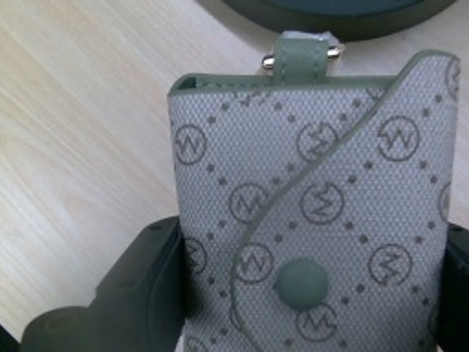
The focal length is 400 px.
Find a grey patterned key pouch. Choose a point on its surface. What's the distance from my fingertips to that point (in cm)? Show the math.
Where the fingertips would meet: at (296, 242), depth ≈ 11.2 cm
Grey patterned key pouch: at (312, 153), depth ≈ 7.5 cm
Forward = object depth - fingertip depth = 7.5 - 11.2 = -3.7 cm
Right of the fingertips ≈ 0.0 cm
Down from the fingertips ≈ -1.9 cm
Straight-line distance = √(forward² + right² + down²) = √((-3.7)² + 0.0² + (-1.9)²) = 4.2 cm
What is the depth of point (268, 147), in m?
0.076
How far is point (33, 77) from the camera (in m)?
0.177
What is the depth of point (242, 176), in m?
0.077
